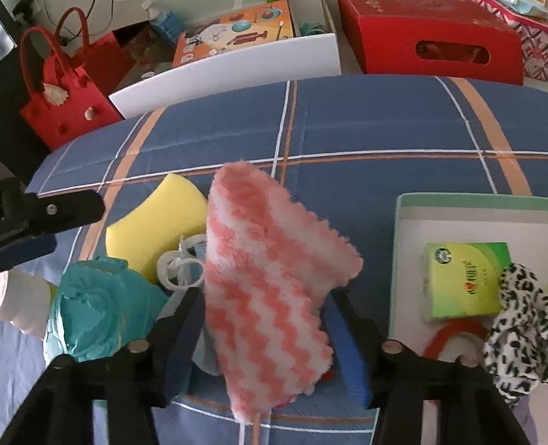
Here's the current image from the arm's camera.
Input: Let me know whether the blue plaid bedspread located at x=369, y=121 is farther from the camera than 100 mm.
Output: Yep
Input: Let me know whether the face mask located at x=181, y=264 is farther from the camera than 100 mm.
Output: Yep
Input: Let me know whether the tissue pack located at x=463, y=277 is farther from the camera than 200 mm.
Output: Nope
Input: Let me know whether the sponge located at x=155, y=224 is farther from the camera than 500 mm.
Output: Nope
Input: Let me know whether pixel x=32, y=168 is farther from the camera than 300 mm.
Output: Yep
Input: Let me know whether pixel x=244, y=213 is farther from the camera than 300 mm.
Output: Nope
